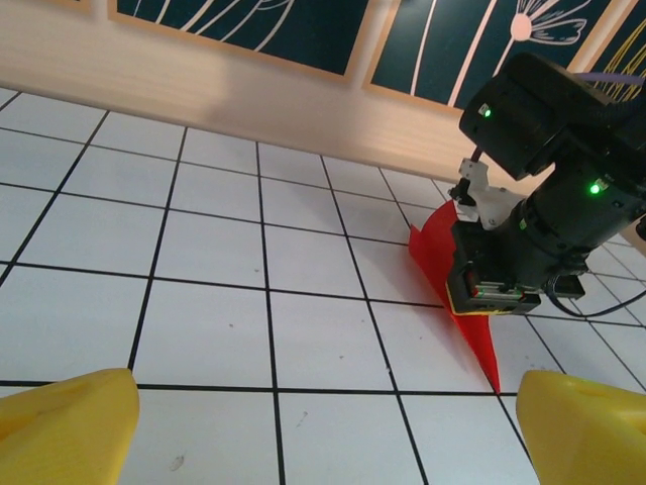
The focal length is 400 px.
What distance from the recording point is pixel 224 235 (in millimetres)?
403

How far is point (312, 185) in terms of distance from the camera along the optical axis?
0.537 m

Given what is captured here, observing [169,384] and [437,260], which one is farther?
[437,260]

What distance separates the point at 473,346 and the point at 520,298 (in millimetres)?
73

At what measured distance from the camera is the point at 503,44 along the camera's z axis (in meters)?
0.596

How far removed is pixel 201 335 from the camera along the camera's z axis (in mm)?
305

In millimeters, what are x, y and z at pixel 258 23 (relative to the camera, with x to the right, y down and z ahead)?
(-83, -294, 528)

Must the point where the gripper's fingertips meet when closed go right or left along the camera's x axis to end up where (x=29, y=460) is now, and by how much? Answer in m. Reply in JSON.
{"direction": "left", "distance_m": 0.047}

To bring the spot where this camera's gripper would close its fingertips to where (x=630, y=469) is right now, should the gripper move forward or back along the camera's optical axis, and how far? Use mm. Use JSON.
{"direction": "back", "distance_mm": 31}

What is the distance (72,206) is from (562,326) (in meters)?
0.537

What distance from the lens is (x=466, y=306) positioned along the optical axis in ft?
1.085

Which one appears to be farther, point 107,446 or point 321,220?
point 321,220

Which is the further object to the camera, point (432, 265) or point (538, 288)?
point (432, 265)

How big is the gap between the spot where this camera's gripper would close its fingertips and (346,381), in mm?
231

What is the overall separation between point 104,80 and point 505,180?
2.230 ft

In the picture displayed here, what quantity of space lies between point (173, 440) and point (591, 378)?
15.82 inches

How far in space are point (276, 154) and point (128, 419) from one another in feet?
1.689

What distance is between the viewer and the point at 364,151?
0.665 metres

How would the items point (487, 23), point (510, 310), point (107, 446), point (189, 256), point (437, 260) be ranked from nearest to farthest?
point (107, 446)
point (510, 310)
point (189, 256)
point (437, 260)
point (487, 23)

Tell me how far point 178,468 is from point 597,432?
23.0 centimetres

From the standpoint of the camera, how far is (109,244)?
0.347 metres

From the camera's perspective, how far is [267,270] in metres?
0.383

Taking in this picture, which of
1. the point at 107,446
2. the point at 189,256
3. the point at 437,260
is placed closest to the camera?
the point at 107,446

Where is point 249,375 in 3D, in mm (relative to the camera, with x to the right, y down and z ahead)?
(-52, 95, 291)

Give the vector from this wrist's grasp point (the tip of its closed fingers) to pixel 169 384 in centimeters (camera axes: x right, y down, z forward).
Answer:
(-10.4, 6.0, 17.4)

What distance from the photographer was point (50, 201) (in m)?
0.366

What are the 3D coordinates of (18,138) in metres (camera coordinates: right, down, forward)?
(-0.324, -0.113, 0.422)
